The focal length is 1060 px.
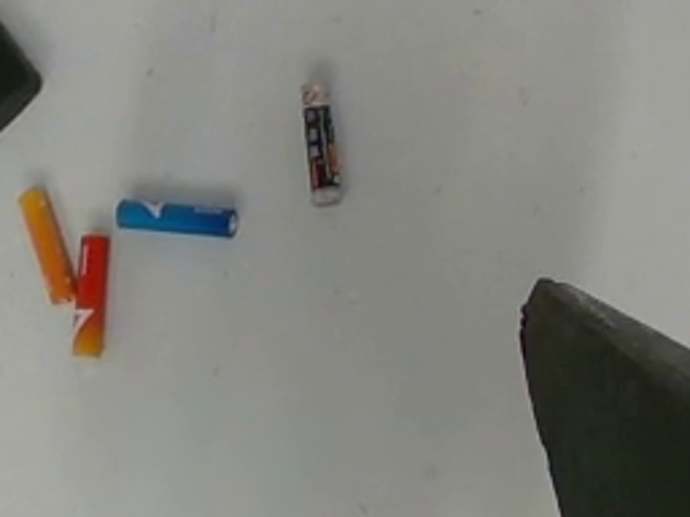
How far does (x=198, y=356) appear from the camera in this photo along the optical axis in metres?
0.362

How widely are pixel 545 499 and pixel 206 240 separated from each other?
0.138 metres

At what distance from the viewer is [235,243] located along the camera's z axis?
36.3 cm

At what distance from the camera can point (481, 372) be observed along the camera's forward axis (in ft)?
1.112

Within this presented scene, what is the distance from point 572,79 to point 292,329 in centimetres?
12.2

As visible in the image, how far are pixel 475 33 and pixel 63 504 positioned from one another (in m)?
0.215

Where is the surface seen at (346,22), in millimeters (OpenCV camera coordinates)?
(0, -82, 364)

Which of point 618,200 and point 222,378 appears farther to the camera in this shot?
point 222,378

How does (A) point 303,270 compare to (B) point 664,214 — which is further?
(A) point 303,270

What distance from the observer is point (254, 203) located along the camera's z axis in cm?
36.4

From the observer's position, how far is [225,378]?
1.175 ft

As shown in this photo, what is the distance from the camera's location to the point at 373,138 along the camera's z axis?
357mm

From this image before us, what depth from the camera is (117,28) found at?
38.5 centimetres

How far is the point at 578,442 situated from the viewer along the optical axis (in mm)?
134

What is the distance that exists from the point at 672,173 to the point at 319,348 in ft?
0.404

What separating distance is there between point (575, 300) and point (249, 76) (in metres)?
0.251

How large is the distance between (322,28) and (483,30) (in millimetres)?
56

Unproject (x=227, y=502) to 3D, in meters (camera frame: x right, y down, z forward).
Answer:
(-0.040, 0.080, 0.353)

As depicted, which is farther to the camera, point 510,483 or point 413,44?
point 413,44

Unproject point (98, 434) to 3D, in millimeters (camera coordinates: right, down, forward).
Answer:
(-87, 62, 366)

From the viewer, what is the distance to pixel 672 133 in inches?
13.17
